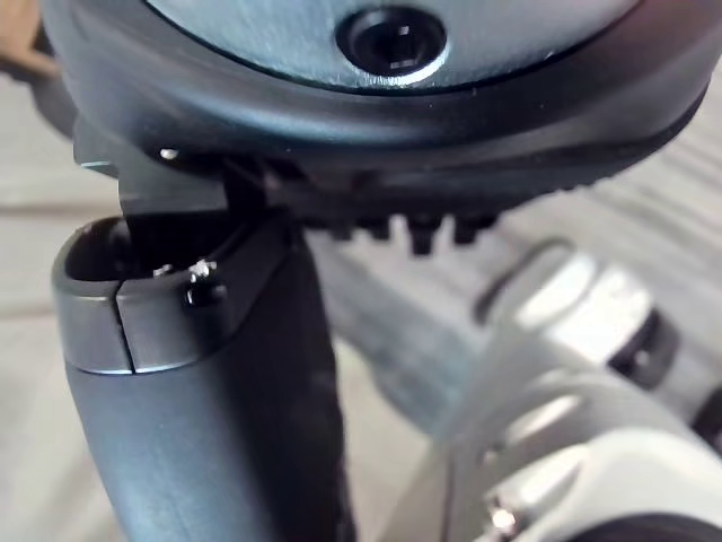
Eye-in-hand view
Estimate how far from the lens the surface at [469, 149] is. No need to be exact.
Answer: 0.05 meters
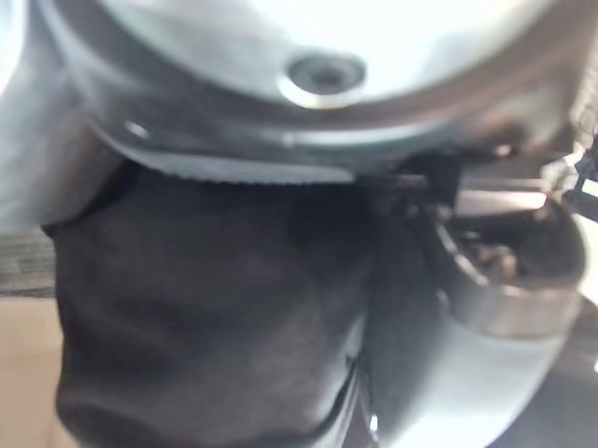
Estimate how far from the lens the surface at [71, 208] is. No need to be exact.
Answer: 0.08 meters
